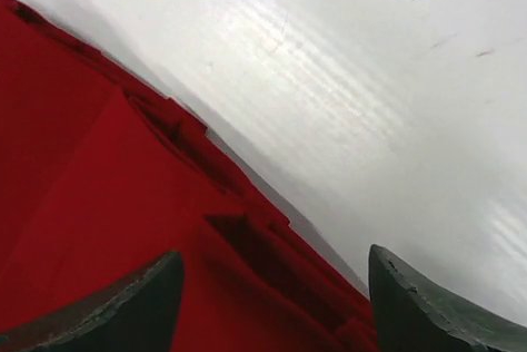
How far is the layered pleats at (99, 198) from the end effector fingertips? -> 4.4 inches
